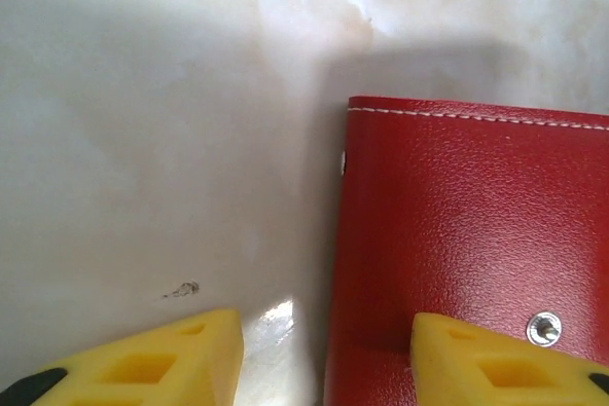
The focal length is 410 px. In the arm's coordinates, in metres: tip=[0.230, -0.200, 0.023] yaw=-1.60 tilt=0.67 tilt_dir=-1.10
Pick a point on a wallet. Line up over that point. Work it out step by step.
Wallet: at (488, 216)
Spot straight below the gripper: (299, 311)
Gap right in the picture ≈ 0.034 m
Gap up in the picture ≈ 0.027 m
Picture right, in the arm's axes = (cos(yaw), sin(yaw)) = (cos(-1.60), sin(-1.60)) = (-0.029, -1.000)
Picture up, in the arm's axes = (-sin(yaw), cos(yaw)) = (1.000, -0.029)
Move = gap right · picture right + gap up · picture up = 0.034 · (-0.029, -1.000) + 0.027 · (1.000, -0.029) = (0.026, -0.035) m
New position = tip + move = (0.230, -0.200) + (0.026, -0.035) = (0.256, -0.235) m
Distance to move = √(0.026² + (-0.035)²) = 0.044 m
Lined up before the move (within 0.02 m)? 0.044 ≥ 0.02, so no
